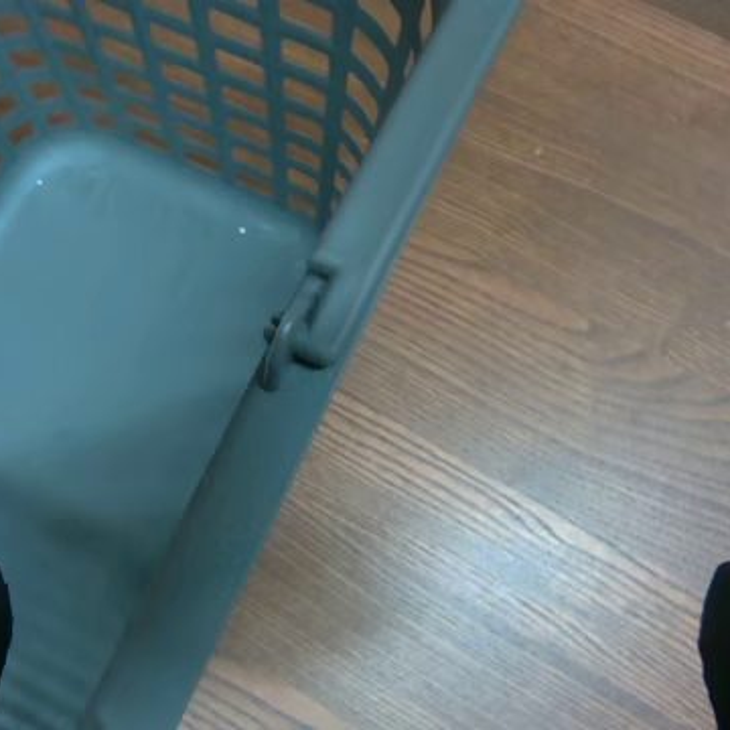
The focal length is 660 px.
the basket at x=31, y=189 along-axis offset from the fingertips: 356 millimetres
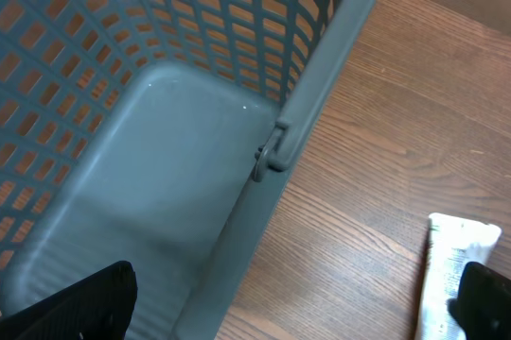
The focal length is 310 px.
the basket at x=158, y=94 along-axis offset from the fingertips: 351 millimetres
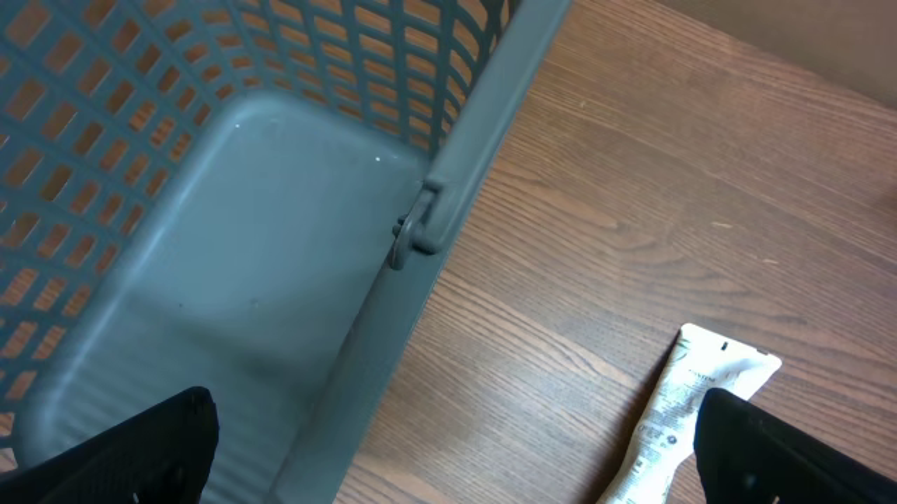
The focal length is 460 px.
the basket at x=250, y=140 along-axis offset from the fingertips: 350 millimetres
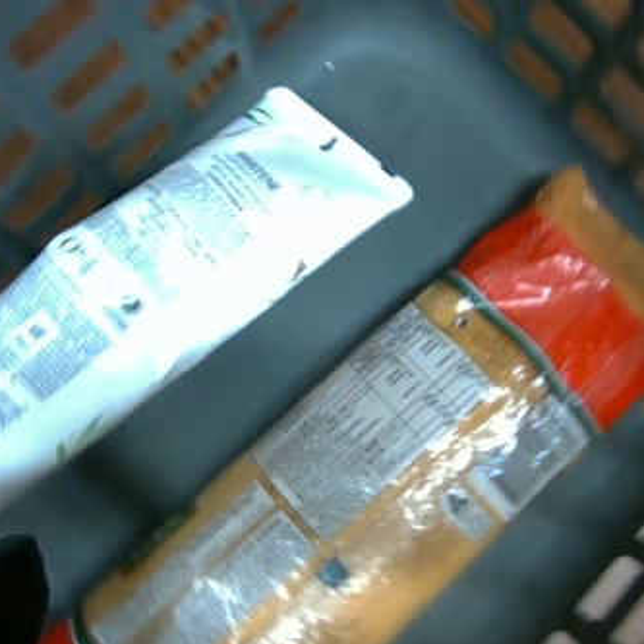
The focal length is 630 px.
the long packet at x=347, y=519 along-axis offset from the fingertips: 100 millimetres
